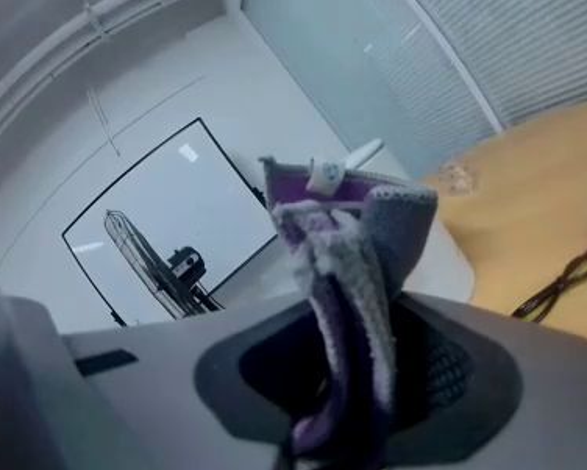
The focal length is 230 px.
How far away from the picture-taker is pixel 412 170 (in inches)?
46.71

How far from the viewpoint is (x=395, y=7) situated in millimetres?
532

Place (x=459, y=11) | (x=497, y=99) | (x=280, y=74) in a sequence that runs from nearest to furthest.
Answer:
(x=459, y=11) → (x=497, y=99) → (x=280, y=74)

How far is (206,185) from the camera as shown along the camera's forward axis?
1488mm

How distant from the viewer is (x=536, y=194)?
28.0 centimetres

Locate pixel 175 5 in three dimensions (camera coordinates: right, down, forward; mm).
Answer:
(-1174, -1785, 1404)

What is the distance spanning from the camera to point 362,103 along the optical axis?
111.3 centimetres

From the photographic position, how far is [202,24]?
158.8 centimetres

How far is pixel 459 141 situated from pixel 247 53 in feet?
5.871

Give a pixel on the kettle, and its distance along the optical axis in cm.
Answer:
[448,253], 27.5 cm

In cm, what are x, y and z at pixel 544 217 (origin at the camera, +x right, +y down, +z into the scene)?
(38.7, 0.1, 24.3)

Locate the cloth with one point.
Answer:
(341, 288)

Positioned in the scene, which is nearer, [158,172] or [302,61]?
[302,61]

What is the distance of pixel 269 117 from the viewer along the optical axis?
5.520 ft

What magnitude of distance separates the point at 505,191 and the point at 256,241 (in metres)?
1.375

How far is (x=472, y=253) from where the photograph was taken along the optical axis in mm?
341

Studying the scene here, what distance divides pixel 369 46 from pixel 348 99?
40.3cm

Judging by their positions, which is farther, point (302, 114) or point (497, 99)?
point (302, 114)

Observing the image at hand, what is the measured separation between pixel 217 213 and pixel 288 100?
3.199 ft
